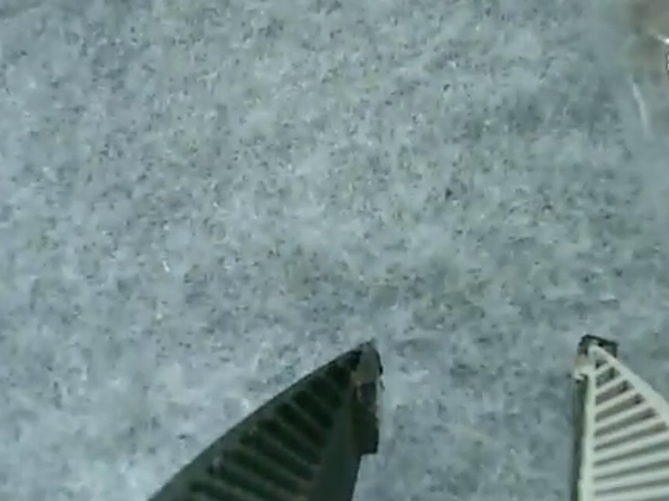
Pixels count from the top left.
Question: depth of the spot at (665, 221)
Tell me briefly.
Answer: 12.1 cm, roughly.

Question: depth of the spot at (589, 143)
Tell me briefly.
Answer: 12.6 cm, roughly.

Question: depth of the spot at (6, 221)
Tell me briefly.
Answer: 16.8 cm, roughly.

Question: depth of the spot at (399, 269)
Tell me briefly.
Answer: 13.6 cm, roughly.

Question: depth of the spot at (587, 312)
Tell me briefly.
Answer: 12.3 cm, roughly.

Question: depth of the spot at (273, 345)
Tell me briefly.
Answer: 14.4 cm, roughly.

Question: Say the depth of the spot at (376, 428). Tell me briefly.
Answer: Looks like 12.1 cm.

Question: In three-dimensional space, how far apart are the spot at (587, 312) and the spot at (399, 269)? Tell me briefly.
Answer: About 3.6 cm, straight-line.

